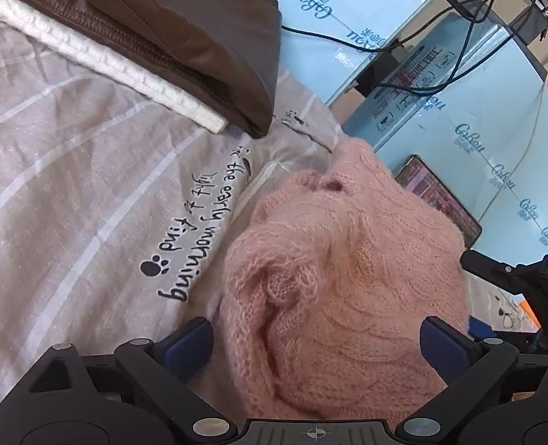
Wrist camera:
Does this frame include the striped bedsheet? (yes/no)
Yes.

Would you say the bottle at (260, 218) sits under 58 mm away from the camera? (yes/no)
Not visible.

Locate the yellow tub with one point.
Not found.

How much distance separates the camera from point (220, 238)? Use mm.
180 mm.

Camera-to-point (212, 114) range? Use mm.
270 mm.

